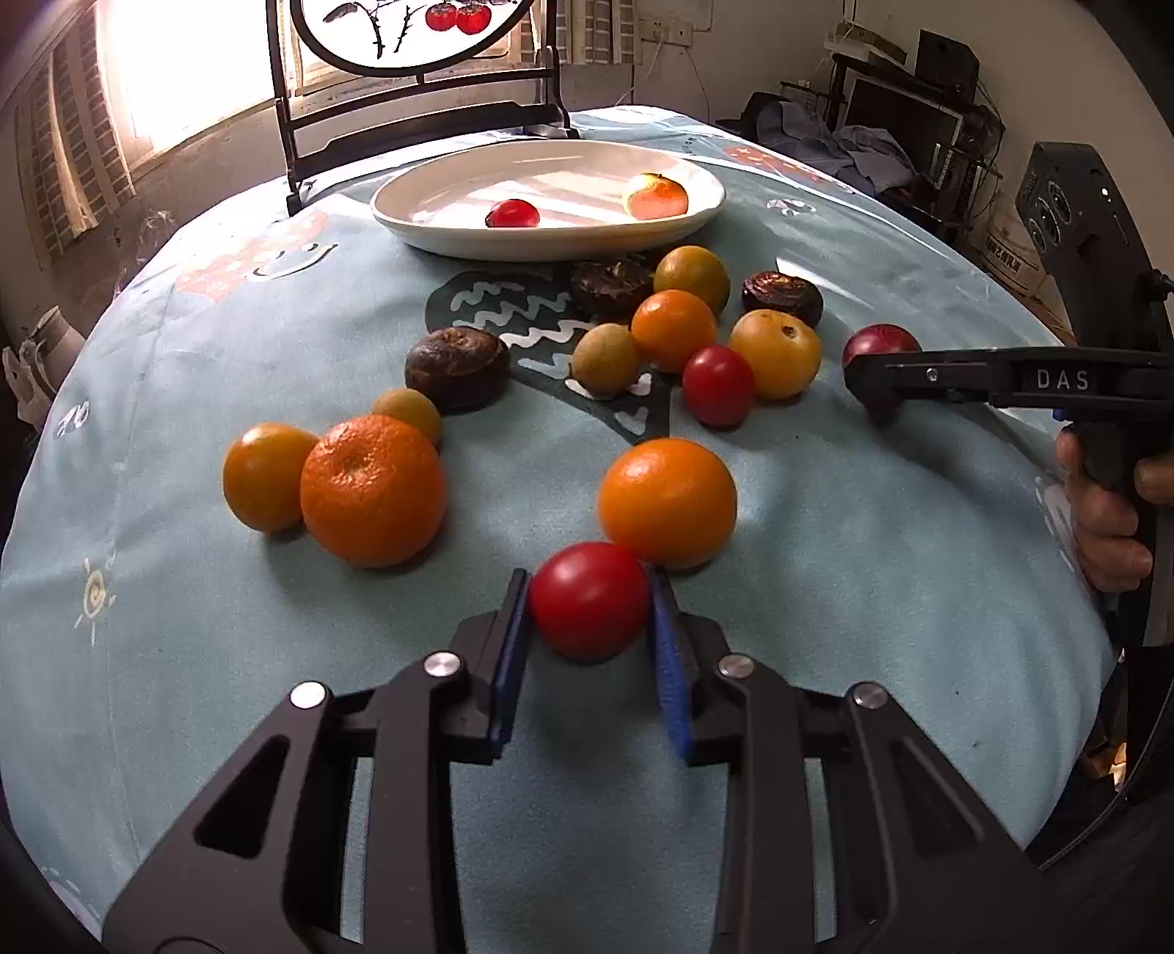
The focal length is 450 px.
If both were identical tools, which would look smaller to this wrist camera, the orange located at (666, 501) or the cherry tomato located at (512, 213)?
the cherry tomato
If columns are counted from the image's left edge, is the yellow-orange fruit located at (265, 475)'s column number minus the small red tomato located at (589, 599)'s negative or positive?
negative
To push the yellow-orange fruit located at (265, 475) off the farther of the photo's left and right edges, which side of it do I poke, left or right?
left
If depth is the z coordinate along the optical axis, pointing away from the lens, is the depth of the cherry tomato located at (512, 213) higher than that of the large mandarin located at (373, 490)?
yes
